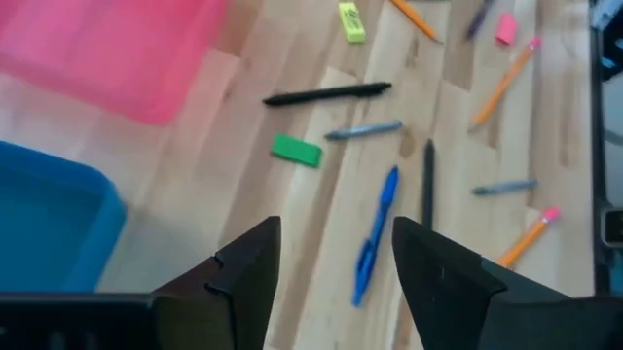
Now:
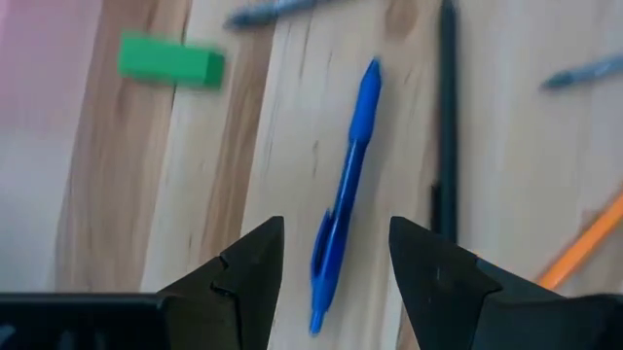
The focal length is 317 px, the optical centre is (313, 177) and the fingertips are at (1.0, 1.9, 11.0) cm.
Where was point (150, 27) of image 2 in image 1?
[286, 131]
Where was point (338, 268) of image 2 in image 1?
[371, 269]
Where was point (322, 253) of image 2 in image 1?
[363, 260]
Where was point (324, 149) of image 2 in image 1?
[366, 206]
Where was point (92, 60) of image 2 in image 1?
[254, 143]
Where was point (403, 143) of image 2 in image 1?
[406, 209]
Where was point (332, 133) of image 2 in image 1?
[371, 198]
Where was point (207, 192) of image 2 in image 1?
[306, 219]
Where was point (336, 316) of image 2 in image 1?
[367, 297]
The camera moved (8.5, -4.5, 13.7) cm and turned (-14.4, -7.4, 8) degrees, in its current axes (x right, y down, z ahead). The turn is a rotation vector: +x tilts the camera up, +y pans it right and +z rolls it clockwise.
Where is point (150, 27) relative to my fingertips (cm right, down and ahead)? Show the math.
Same point in image 1: (286, 131)
Lens distortion: small
Without the rotation = (286, 131) rotated by (14.4, 7.4, -8) degrees = (314, 47)
Shift in x = 314 - 150 = 164 px
Pixels from centre = 314 - 313 = 1 px
Depth = (focal length × move right - pixels from centre × move ahead) / shift = (317 × 8.5 - 1 × 13.7) / 164 = (2694.5 - 13.7) / 164 = 2680.8 / 164 = 16.3 cm
Right of the camera = (x - centre x) × depth / focal length = (150 - 313) × 16.3 / 317 = -8.4 cm
Down from the camera = (y - centre y) × depth / focal length = (27 - 177) × 16.3 / 317 = -7.7 cm
From the fingertips = (right, down, depth) - fingertips = (-8.4, -7.7, 16.3) - (1.0, 1.9, 11.0) = (-9.4, -9.6, 5.3) cm
Between the fingers? no
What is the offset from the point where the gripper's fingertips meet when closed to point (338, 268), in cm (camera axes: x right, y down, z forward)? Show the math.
Same point in image 1: (371, 269)
Lens distortion: small
Without the rotation = (371, 269) rotated by (14.4, 7.4, -8) degrees = (418, 177)
Shift in y = 177 - 268 = -91 px
Pixels from centre = 177 - 177 = 0 px
Depth = (focal length × move down - pixels from centre × move ahead) / shift = (317 × (-4.5) - 0 × 13.7) / (-91) = (-1426.5 - 0) / (-91) = -1426.5 / (-91) = 15.7 cm
Right of the camera = (x - centre x) × depth / focal length = (338 - 313) × 15.7 / 317 = 1.2 cm
Down from the camera = (y - centre y) × depth / focal length = (268 - 177) × 15.7 / 317 = 4.5 cm
From the fingertips = (right, down, depth) - fingertips = (1.2, 4.5, 15.7) - (1.0, 1.9, 11.0) = (0.2, 2.6, 4.7) cm
Between the fingers? no
